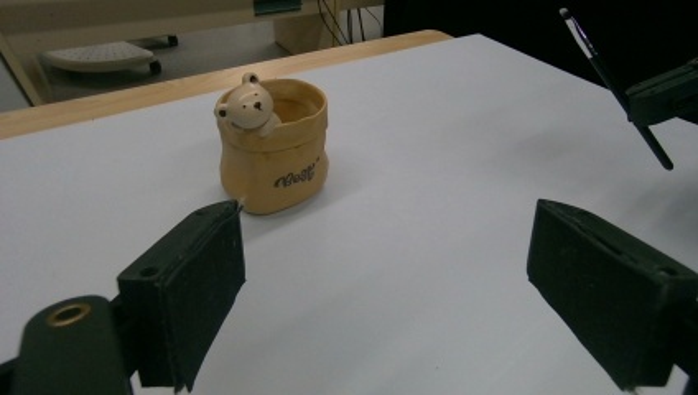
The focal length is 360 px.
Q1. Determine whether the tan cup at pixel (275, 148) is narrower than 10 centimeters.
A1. Yep

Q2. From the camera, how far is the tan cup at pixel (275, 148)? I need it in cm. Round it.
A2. 24

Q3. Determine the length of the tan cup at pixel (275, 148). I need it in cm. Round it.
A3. 10

